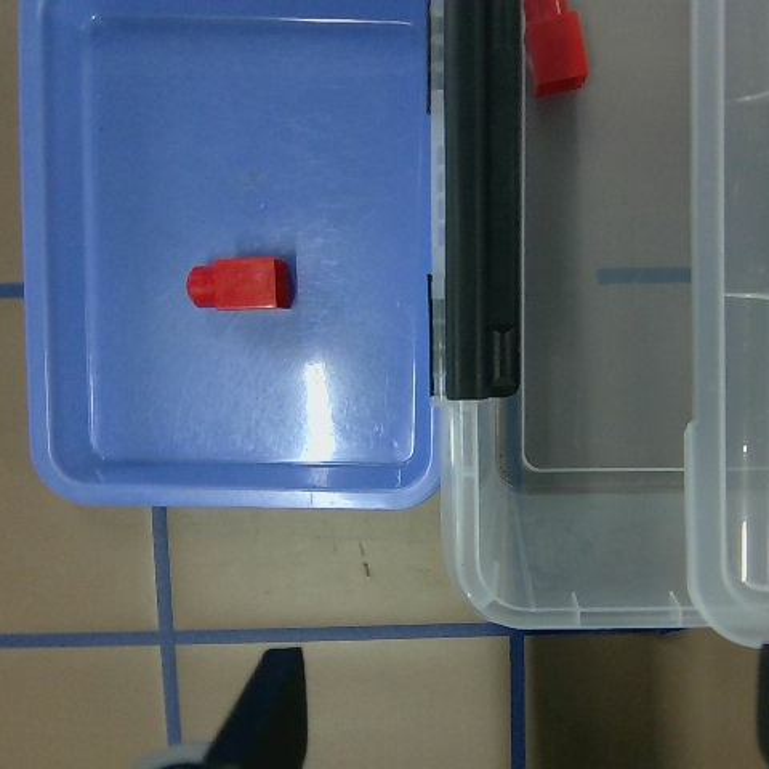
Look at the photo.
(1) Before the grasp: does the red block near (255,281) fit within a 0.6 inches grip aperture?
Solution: No.
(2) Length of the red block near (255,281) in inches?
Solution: 2.5 inches.
